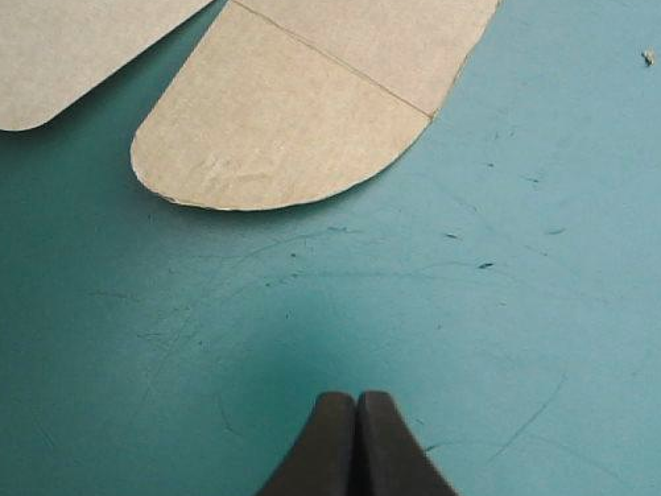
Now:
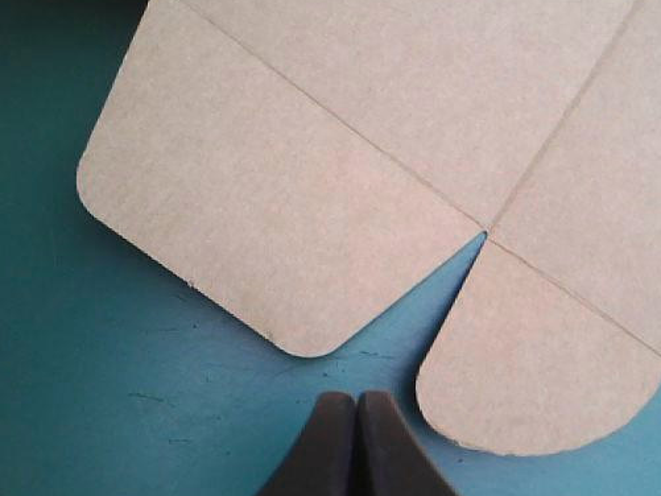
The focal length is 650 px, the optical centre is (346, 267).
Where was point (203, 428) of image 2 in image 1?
[172, 320]
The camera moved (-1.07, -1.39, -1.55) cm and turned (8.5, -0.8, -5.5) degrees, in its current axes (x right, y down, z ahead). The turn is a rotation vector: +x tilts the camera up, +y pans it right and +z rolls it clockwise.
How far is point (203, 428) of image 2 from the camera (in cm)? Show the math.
In image 1: (172, 320)
Lens distortion: small
With the camera's turn undone = (172, 320) rotated by (-8.5, 0.8, 5.5) degrees = (169, 401)
Shift in x = 169 - 203 = -34 px
Pixels from centre = 169 - 346 = -177 px
Depth = (focal length * move right - pixels from centre * move ahead) / shift = (650 * (-1.07) - (-177) * (-1.55)) / (-34) = (-695.5 - 274.35) / (-34) = -969.85 / (-34) = 28.5 cm
